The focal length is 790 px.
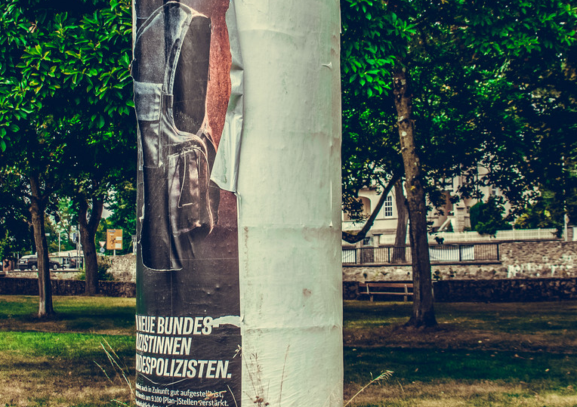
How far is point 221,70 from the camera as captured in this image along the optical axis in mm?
5785

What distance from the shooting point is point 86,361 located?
12.9 meters

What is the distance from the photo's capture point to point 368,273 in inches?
1254

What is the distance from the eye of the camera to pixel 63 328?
19.3 metres

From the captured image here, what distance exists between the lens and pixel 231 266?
5.68 meters

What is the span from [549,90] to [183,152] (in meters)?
19.1

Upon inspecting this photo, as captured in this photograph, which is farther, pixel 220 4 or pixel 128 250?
pixel 128 250

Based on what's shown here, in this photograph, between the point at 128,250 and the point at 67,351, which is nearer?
the point at 67,351

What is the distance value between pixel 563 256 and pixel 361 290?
27.3 ft

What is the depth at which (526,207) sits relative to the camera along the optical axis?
91.5ft

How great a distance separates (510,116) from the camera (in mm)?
20382

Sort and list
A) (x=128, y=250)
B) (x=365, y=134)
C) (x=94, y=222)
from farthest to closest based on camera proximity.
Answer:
(x=128, y=250), (x=94, y=222), (x=365, y=134)

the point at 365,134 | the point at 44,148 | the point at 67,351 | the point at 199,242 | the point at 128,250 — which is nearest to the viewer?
the point at 199,242

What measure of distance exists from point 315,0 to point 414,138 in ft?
36.4

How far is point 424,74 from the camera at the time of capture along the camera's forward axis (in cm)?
1788

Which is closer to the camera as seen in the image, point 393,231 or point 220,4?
point 220,4

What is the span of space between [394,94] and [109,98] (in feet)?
29.1

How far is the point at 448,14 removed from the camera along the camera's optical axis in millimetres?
12981

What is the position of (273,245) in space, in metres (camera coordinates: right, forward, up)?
(-0.10, 5.79, -0.30)

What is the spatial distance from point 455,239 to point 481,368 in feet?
122

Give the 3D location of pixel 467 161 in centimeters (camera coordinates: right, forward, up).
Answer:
(514, 2259, 120)

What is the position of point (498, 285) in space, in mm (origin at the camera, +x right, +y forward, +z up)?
(7143, 26824, -2779)

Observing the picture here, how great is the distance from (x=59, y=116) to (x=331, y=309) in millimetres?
4965
